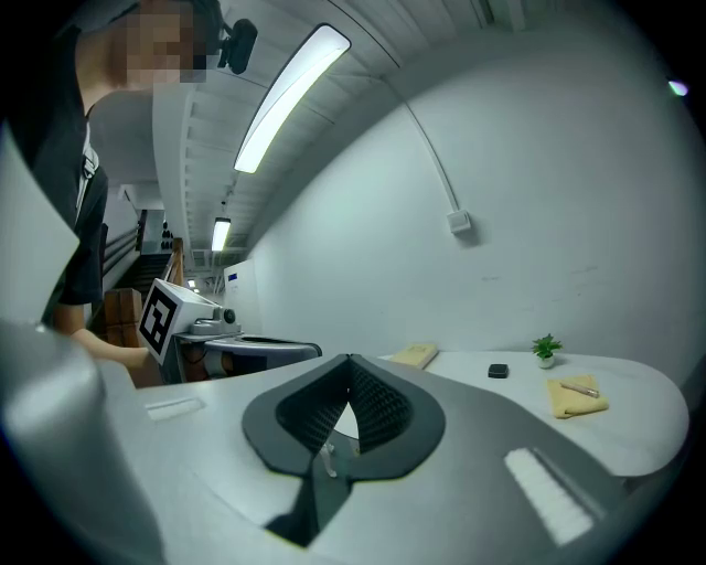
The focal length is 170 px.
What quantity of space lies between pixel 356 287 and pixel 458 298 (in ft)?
2.039

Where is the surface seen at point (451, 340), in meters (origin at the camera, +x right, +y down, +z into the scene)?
(0.476, 0.303, 0.710)

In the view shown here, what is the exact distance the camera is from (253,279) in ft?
9.193

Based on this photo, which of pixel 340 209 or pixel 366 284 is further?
pixel 340 209

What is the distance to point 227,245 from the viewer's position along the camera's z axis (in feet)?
9.651

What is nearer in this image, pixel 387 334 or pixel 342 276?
pixel 387 334

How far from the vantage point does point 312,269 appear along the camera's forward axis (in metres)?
1.453

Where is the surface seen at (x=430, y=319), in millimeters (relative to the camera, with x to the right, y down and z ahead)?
(391, 209, 781)

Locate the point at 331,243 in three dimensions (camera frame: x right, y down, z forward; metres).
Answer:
(-0.166, -0.266, 1.256)

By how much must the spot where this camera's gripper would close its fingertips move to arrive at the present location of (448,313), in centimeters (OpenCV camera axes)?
(46.0, 11.9, 61.4)

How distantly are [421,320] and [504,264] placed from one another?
470mm

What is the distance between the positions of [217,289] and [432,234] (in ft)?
16.580

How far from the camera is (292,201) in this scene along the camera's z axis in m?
1.655

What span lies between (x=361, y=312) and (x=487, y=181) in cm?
100.4

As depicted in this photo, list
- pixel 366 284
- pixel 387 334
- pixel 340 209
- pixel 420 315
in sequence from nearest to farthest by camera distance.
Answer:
pixel 420 315 < pixel 387 334 < pixel 366 284 < pixel 340 209

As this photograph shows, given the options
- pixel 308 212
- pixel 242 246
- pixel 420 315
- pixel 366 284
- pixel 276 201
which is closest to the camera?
pixel 420 315

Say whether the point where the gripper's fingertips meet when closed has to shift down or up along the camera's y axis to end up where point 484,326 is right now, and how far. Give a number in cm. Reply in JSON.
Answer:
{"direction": "down", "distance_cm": 15.9}

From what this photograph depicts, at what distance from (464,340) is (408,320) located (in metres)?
0.303

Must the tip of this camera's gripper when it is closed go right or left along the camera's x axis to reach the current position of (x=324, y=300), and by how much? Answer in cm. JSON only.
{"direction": "left", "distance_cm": 22.8}

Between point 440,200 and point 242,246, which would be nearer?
point 440,200

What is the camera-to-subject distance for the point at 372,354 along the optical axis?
3.449 feet

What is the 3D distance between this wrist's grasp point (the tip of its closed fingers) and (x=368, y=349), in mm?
1059

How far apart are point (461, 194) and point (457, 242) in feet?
0.729

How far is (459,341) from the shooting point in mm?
683

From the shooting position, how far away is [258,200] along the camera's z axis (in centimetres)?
207.9

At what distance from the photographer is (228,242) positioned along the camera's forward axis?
2912mm

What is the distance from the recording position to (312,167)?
1386 mm
